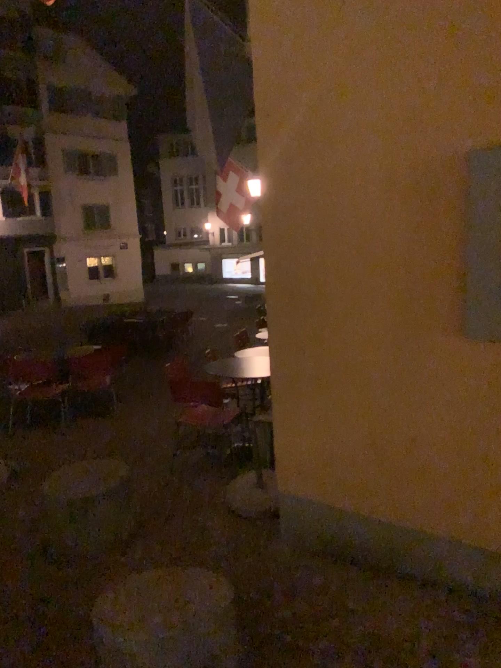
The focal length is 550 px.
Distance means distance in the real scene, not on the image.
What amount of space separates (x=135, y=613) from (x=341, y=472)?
1158 millimetres

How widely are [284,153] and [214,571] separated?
2.10 meters

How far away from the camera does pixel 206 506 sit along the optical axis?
3668 millimetres

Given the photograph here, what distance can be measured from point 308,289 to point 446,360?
2.26 ft

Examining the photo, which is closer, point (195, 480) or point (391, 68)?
point (391, 68)

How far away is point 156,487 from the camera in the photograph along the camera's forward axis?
159 inches

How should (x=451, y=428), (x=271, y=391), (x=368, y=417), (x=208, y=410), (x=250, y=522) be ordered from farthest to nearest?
(x=208, y=410) > (x=250, y=522) > (x=271, y=391) > (x=368, y=417) > (x=451, y=428)

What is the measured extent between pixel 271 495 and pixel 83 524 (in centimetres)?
110

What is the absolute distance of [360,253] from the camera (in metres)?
2.38

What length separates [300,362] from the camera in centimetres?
265

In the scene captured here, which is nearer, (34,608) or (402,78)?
(402,78)

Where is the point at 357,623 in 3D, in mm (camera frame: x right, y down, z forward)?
(445, 1224, 2275)

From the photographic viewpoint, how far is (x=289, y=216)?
255 centimetres

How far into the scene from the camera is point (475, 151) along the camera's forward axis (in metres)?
2.03

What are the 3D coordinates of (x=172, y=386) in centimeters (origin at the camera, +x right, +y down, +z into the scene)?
(-56, 43, 399)

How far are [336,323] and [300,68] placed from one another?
1122 millimetres

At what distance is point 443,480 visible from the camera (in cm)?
234

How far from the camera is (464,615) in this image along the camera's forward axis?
2227 millimetres

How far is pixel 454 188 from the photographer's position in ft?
6.89

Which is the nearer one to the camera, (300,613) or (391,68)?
(391,68)

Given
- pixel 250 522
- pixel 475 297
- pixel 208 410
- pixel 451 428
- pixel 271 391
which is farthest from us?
pixel 208 410

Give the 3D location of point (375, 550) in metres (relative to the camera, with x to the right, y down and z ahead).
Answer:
(0.59, 1.05, 2.59)

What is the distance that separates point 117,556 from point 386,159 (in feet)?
8.05
